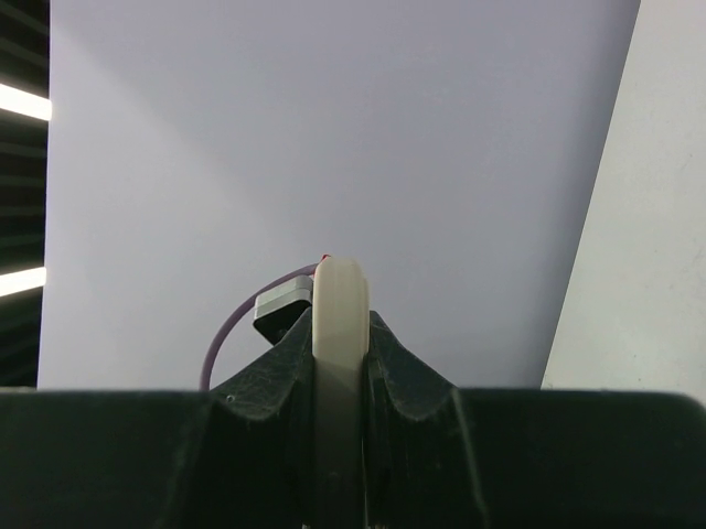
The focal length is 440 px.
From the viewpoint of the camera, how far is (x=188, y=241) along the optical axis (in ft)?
2.483

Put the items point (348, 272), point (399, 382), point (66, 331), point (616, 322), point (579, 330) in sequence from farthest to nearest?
point (66, 331), point (579, 330), point (616, 322), point (348, 272), point (399, 382)

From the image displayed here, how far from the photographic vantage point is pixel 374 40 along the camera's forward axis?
0.709 m

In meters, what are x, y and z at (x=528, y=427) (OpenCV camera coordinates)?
(0.013, 0.012, 0.032)

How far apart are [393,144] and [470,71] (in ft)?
0.576

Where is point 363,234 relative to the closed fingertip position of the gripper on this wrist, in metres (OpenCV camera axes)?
(0.025, -0.069, 0.610)

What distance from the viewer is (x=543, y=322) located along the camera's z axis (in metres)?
0.786

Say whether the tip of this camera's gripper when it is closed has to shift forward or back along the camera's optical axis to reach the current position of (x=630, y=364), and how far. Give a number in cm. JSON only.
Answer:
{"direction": "forward", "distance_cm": 38.6}

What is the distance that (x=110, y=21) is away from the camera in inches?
27.49

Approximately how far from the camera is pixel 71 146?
732 millimetres

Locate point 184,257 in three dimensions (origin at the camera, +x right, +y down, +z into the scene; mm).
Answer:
(-291, -10, 761)

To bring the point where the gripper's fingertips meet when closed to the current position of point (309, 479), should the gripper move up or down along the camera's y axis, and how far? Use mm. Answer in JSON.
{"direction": "down", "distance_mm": 25}

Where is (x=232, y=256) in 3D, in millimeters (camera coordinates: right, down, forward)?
(-208, -12, 761)

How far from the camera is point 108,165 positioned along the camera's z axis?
0.736 meters

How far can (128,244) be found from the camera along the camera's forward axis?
0.758 m

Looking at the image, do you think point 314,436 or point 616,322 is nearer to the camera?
point 314,436

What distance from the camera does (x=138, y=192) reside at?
0.743 metres

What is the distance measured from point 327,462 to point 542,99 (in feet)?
2.557

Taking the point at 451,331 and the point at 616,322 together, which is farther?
the point at 451,331

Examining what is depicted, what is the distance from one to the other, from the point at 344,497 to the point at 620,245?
634 millimetres

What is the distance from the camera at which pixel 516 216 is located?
75.6 cm

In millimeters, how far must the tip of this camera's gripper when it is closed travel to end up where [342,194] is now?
614

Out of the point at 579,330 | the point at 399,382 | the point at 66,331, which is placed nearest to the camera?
the point at 399,382

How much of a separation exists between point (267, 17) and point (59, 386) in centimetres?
75.9

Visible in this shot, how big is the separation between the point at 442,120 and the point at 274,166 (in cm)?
29.6

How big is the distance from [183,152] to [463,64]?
1.615ft

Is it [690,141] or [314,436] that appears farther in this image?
[690,141]
